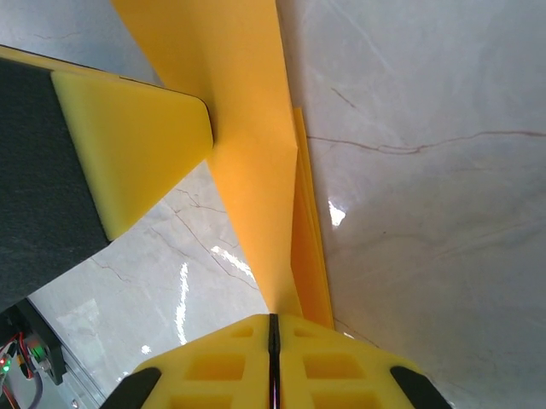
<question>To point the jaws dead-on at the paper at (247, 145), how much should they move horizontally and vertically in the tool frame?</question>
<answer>That's 0.7 cm to the left and 4.8 cm up.</answer>
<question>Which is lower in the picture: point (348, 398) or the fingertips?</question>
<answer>In the picture, point (348, 398) appears lower than the fingertips.</answer>
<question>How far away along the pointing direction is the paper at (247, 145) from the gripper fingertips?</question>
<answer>The paper at (247, 145): 1.8 cm.</answer>
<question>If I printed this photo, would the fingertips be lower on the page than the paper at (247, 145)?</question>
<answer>Yes.</answer>
